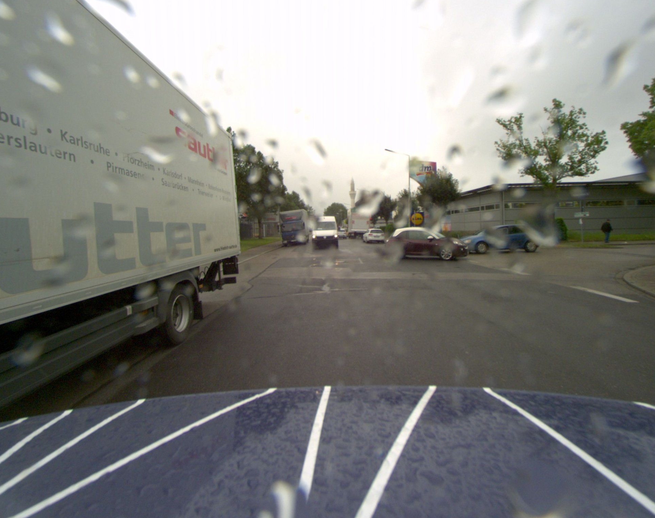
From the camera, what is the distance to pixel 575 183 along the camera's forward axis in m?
27.0

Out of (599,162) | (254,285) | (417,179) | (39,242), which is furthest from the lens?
(417,179)

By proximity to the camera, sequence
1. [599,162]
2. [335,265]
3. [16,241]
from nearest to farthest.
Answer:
[16,241], [335,265], [599,162]

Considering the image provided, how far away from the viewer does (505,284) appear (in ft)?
28.2

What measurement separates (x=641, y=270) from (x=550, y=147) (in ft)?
45.6

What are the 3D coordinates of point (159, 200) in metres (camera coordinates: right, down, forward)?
(-2.15, -0.75, 3.91)

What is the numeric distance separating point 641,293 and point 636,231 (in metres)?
29.6

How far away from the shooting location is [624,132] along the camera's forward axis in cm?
1239

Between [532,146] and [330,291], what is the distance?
21552 mm

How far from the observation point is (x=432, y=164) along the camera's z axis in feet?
104

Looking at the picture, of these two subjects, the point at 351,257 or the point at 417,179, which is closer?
the point at 351,257

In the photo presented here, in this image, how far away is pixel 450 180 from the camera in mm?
27778

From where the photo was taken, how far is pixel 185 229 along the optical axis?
4614 millimetres

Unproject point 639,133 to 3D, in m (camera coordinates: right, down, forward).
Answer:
(13.17, -5.31, 12.67)

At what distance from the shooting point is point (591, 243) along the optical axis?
2074cm

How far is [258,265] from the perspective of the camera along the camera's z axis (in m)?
15.1

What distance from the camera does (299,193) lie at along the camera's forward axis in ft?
244

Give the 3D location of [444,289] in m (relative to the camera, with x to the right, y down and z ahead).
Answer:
(3.06, 0.78, 8.28)

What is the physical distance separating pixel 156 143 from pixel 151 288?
1.84m

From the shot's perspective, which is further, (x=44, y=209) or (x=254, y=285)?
(x=254, y=285)

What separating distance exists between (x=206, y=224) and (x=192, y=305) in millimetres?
1426

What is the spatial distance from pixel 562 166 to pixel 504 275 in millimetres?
14257

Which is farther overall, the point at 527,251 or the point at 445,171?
the point at 445,171
